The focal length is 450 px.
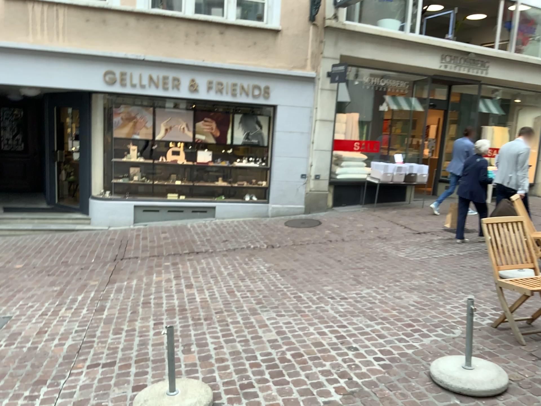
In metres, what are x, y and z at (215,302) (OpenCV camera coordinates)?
(-0.51, 1.00, 4.55)

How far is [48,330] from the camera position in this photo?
13.3 feet

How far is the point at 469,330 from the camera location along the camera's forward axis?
2.60m

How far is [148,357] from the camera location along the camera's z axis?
3.36 meters

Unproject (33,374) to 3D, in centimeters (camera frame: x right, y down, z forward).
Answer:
(-164, 121, 319)

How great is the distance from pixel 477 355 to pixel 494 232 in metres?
1.19

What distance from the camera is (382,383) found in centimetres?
286

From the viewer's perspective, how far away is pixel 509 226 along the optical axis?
12.7ft

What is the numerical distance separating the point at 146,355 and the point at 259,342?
87 cm

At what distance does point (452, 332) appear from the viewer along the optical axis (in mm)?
3600

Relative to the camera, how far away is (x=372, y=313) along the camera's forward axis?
4.09m

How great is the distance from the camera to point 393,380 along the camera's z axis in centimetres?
288

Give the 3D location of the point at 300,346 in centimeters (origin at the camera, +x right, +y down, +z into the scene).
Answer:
(26, 109, 342)

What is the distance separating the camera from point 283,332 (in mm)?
3717
